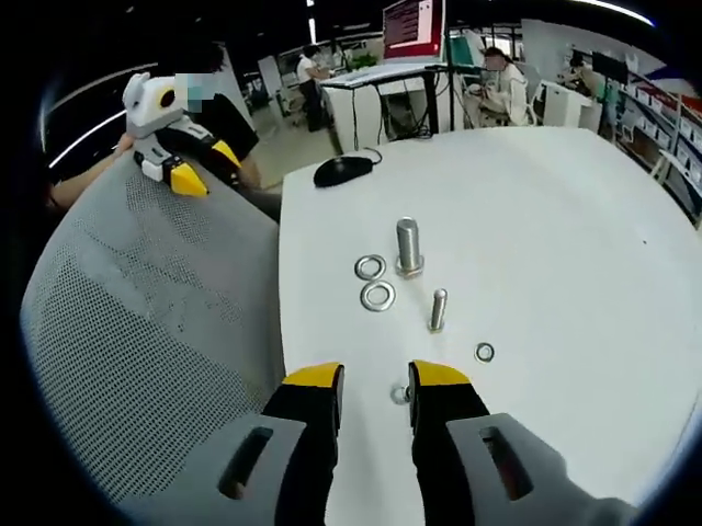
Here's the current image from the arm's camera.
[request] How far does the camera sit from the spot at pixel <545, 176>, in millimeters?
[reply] About 314 mm from the camera.
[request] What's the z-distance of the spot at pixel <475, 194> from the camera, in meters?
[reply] 0.311 m.
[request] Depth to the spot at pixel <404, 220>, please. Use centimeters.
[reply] The depth is 20.0 cm.
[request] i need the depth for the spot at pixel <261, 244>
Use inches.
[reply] Estimated at 12.6 in.
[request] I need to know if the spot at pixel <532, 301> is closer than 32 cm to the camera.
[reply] yes
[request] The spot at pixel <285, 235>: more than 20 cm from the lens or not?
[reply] yes
